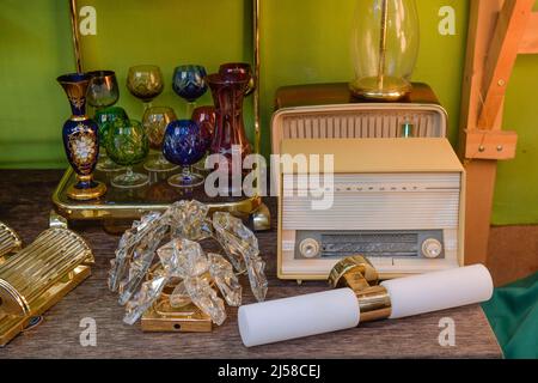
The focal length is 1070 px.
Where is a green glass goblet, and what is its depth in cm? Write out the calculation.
Location: (128, 152)
Opposite edges: (124, 121), (132, 188)
Size in pixels = sqrt((132 - 124)^2 + (188 - 121)^2) = 67 px
True size: about 11.4 cm
Distance = focal length * true size / size in pixels = 1070 * 11.4 / 67 = 182.1 cm
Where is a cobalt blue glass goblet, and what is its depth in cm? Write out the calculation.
Location: (184, 152)
Opposite edges: (182, 120), (187, 187)
Size in pixels = sqrt((187 - 182)^2 + (187 - 120)^2) = 67 px
True size: about 11.3 cm
Distance = focal length * true size / size in pixels = 1070 * 11.3 / 67 = 180.5 cm
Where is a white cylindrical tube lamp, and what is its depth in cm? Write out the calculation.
Location: (349, 305)
Opposite edges: (239, 329), (490, 281)
Size in pixels = sqrt((490 - 239)^2 + (329 - 281)^2) = 256 px
True size: about 37.2 cm
Distance = focal length * true size / size in pixels = 1070 * 37.2 / 256 = 155.5 cm
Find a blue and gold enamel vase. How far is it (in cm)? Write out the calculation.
Location: (80, 139)
Opposite edges: (73, 73), (87, 200)
Size in pixels = sqrt((87 - 73)^2 + (200 - 73)^2) = 128 px
True size: about 21.4 cm
Distance = focal length * true size / size in pixels = 1070 * 21.4 / 128 = 178.9 cm
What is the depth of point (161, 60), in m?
2.08
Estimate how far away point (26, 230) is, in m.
1.86
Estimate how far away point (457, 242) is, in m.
1.68
